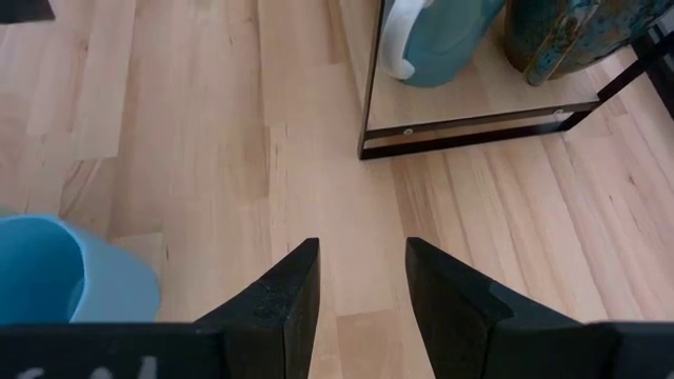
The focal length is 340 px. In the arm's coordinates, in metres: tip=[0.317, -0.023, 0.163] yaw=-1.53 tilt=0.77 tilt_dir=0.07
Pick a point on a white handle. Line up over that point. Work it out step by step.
White handle: pixel (396, 25)
Where the gripper would land: (354, 304)
Offset right in the picture ≈ 0.024 m
Offset up in the picture ≈ 0.141 m
Picture right, in the arm's axes = (cos(yaw), sin(yaw)) = (cos(-1.53), sin(-1.53)) = (0.041, -0.999)
Picture up, in the arm's axes = (-sin(yaw), cos(yaw)) = (0.999, 0.041)
Move = offset right × picture right + offset up × picture up = 0.024 × (0.041, -0.999) + 0.141 × (0.999, 0.041) = (0.142, -0.018) m
New position = tip + move = (0.317, -0.023) + (0.142, -0.018) = (0.459, -0.041) m
Distance to move = √(0.142² + (-0.018)²) = 0.143 m
Lined up already (within 0.02 m)? 0.143 ≥ 0.02, so no
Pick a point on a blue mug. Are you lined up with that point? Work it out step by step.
Blue mug: pixel (74, 280)
Where the gripper would land: (354, 304)
Offset right in the picture ≈ -0.218 m
Offset up in the picture ≈ 0.015 m
Picture right, in the arm's axes = (cos(yaw), sin(yaw)) = (cos(-1.53), sin(-1.53)) = (0.041, -0.999)
Picture up, in the arm's axes = (-sin(yaw), cos(yaw)) = (0.999, 0.041)
Move = offset right × picture right + offset up × picture up = -0.218 × (0.041, -0.999) + 0.015 × (0.999, 0.041) = (0.006, 0.218) m
New position = tip + move = (0.317, -0.023) + (0.006, 0.218) = (0.323, 0.195) m
Distance to move = √(0.006² + 0.218²) = 0.218 m
Lined up (within 0.02 m)? 0.218 ≥ 0.02, so no
